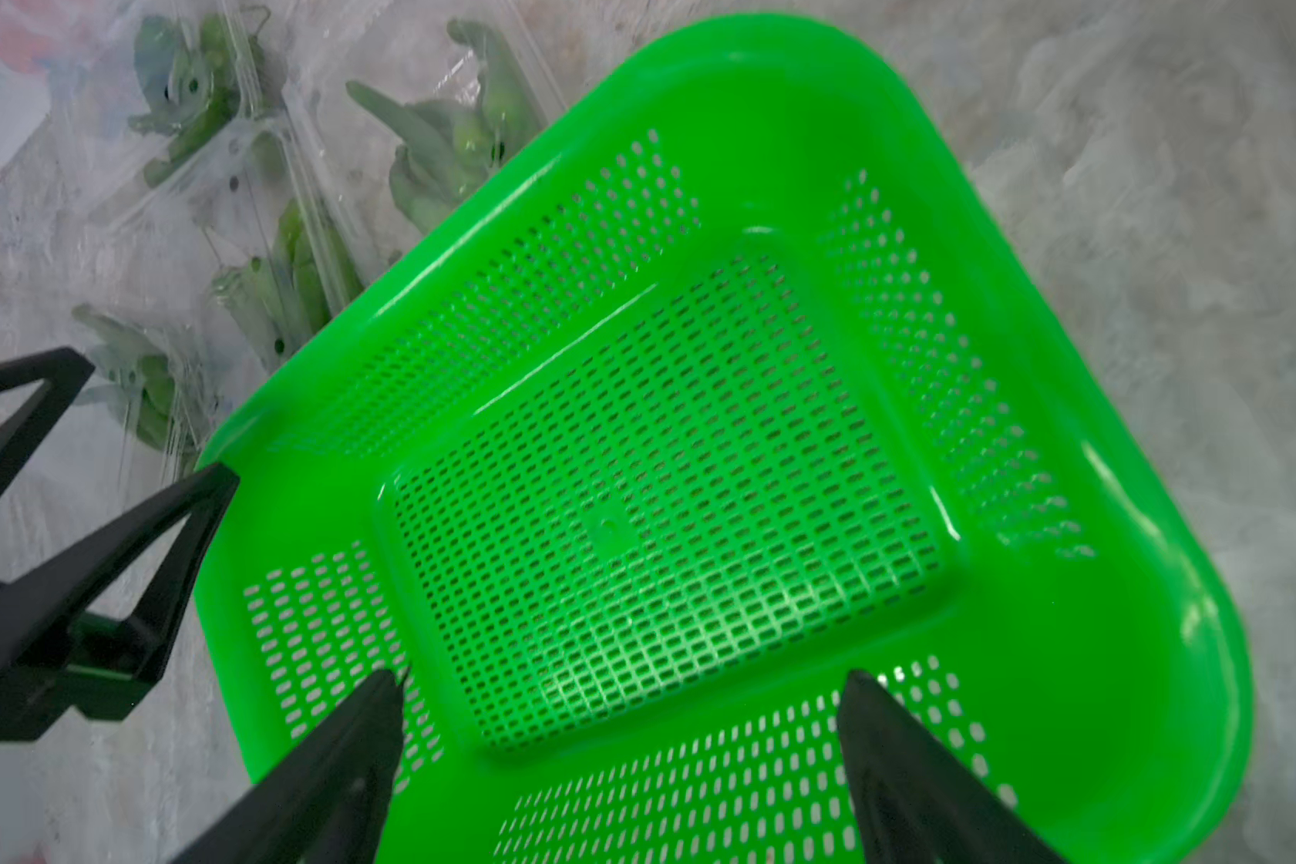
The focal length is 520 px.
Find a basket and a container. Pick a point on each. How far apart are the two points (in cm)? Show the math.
Basket: pixel (705, 442), depth ≈ 26.5 cm
Container: pixel (386, 43), depth ≈ 33.4 cm
Gap across the image ≈ 30.5 cm
Depth gap = 33.4 − 26.5 = 6.9 cm
Straight-line distance = √(gap across the image² + depth gap²) = √(30.5² + 6.9²) = 31.3 cm
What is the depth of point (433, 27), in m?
0.321
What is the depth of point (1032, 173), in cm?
21.7
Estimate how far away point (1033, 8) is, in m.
0.216
